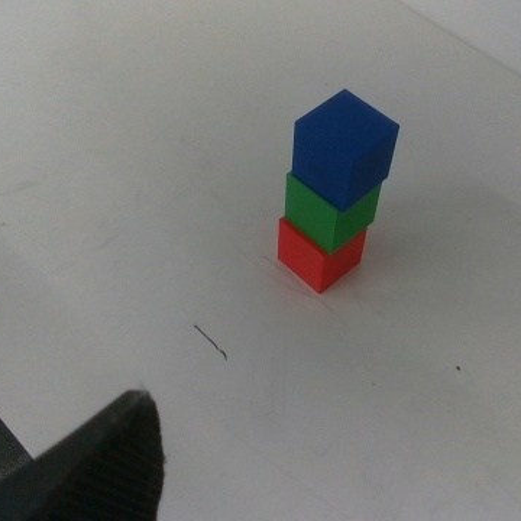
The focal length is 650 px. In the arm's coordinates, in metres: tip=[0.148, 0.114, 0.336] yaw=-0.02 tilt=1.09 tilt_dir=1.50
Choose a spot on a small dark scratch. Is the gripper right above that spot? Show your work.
Small dark scratch: pixel (217, 348)
Where the gripper would land: below the picture
Error right in the picture ≈ -0.056 m
Error up in the picture ≈ 0.222 m
Picture right, in the arm's axes = (cos(yaw), sin(yaw)) = (cos(-0.02), sin(-0.02)) = (1.000, -0.020)
Picture up, in the arm's axes = (-sin(yaw), cos(yaw)) = (0.020, 1.000)
Move = error right * picture right + error up * picture up = -0.056 * (1.000, -0.020) + 0.222 * (0.020, 1.000) = (-0.052, 0.223) m
New position = tip + move = (0.148, 0.114) + (-0.052, 0.223) = (0.096, 0.337) m
Length of the move = sqrt((-0.052)^2 + 0.223^2) = 0.229 m
Lined up (within 0.02 m)? 0.229 >= 0.02, so no
